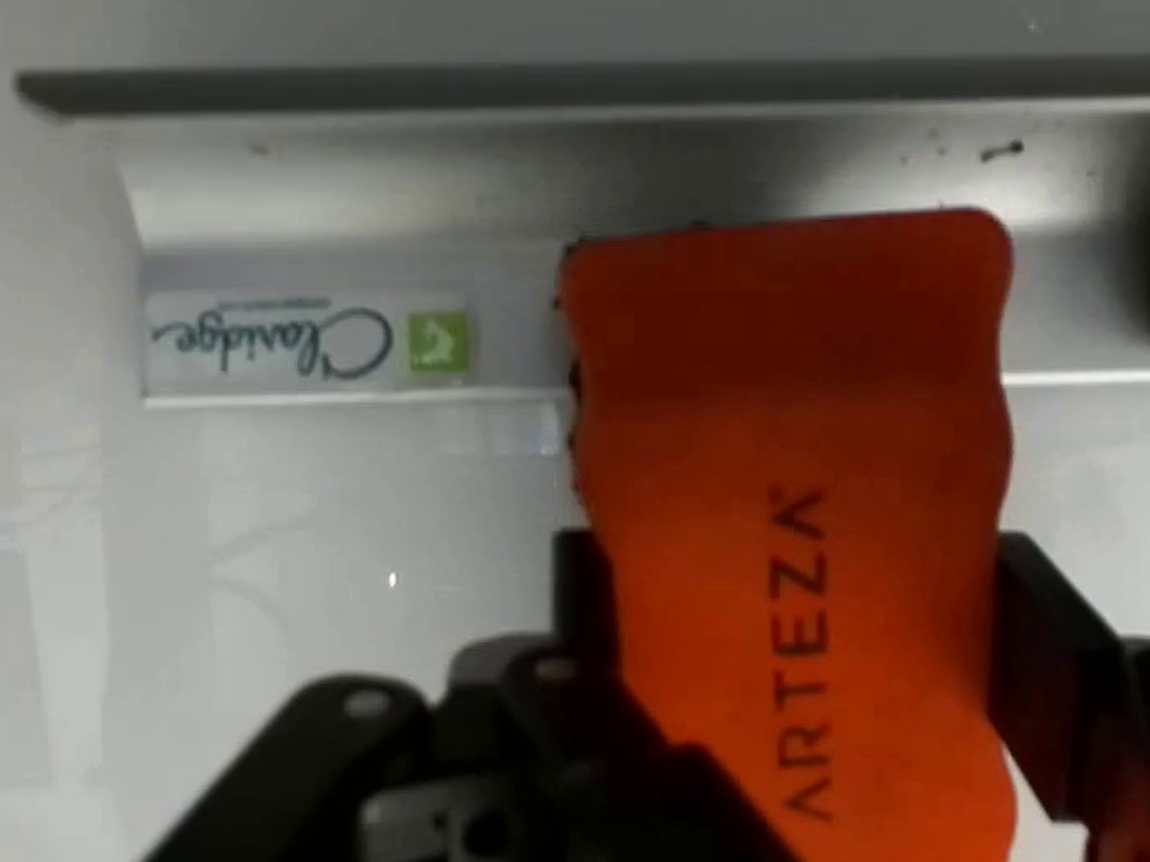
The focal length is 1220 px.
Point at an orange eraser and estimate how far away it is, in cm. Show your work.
Location: (794, 416)
Edge pixels: (600, 547), (993, 543)
Size in pixels = sqrt((993 - 600)^2 + (547 - 543)^2) = 393 px
Real size: about 4.9 cm
Depth = focal length * real size / size in pixels = 1220 * 4.9 / 393 = 15.2 cm
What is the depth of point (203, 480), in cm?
20.6
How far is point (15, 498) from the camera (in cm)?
20.7
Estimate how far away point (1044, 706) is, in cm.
14.0
